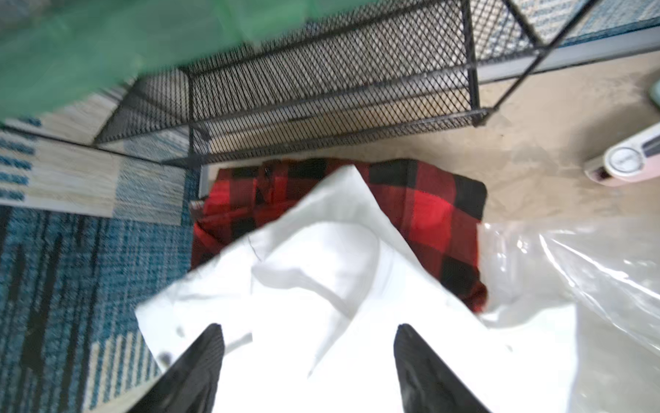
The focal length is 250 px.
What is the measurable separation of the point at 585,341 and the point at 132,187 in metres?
0.531

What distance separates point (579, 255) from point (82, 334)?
52.6cm

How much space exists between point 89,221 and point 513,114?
502 mm

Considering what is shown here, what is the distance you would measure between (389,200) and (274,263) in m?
0.107

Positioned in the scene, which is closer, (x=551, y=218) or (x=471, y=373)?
(x=471, y=373)

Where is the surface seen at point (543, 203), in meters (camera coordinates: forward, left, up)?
(0.257, -0.208, 0.004)

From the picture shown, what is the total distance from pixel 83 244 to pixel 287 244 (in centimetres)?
28.7

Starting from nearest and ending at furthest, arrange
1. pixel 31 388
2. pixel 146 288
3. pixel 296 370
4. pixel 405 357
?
pixel 405 357
pixel 296 370
pixel 31 388
pixel 146 288

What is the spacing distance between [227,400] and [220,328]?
169 mm

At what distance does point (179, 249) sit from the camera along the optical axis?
40.1 centimetres

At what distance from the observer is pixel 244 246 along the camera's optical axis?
18.8 centimetres

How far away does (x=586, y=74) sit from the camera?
0.864ft

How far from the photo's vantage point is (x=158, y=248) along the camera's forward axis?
0.367 meters

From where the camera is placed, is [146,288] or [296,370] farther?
[146,288]

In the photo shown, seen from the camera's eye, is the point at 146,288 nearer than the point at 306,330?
No

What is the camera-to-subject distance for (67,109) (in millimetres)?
264

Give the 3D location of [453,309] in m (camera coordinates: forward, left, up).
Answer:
(0.145, -0.068, -0.054)

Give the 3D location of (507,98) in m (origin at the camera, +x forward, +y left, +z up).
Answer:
(0.279, -0.193, 0.111)

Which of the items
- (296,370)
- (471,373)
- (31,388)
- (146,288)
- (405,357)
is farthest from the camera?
(146,288)

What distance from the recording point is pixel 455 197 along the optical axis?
0.707 ft

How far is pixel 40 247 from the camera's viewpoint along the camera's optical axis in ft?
0.787

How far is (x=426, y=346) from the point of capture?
0.280 feet

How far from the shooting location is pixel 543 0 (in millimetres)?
224
